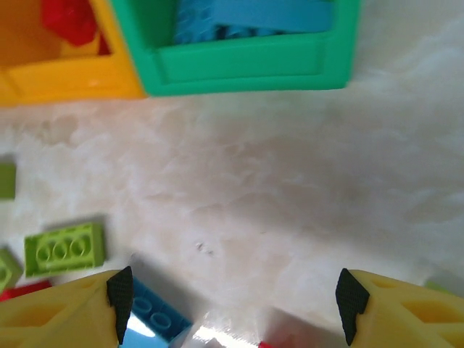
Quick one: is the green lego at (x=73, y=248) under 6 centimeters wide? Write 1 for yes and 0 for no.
1
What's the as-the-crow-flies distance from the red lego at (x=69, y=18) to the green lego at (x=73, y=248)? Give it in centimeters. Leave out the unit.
17.3
